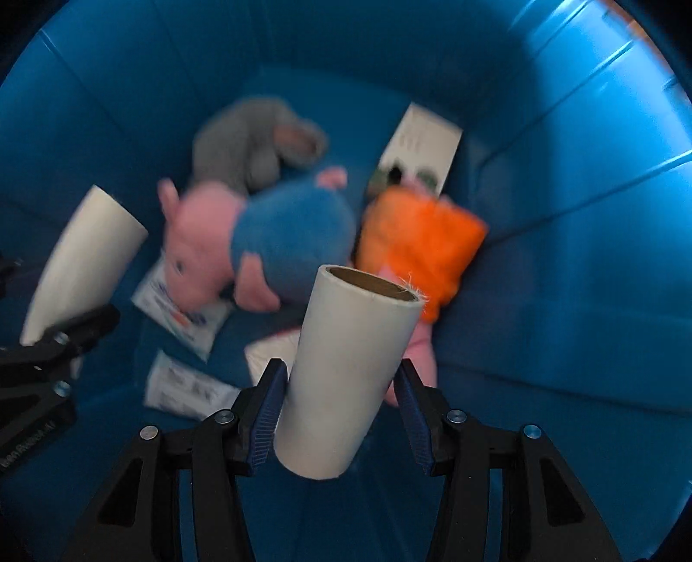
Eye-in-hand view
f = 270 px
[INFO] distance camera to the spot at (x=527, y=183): 15.1 cm
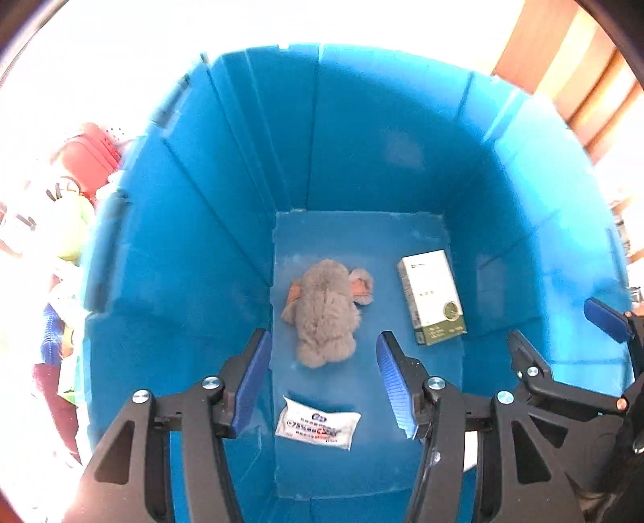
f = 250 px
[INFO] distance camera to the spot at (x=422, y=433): 6.5 cm
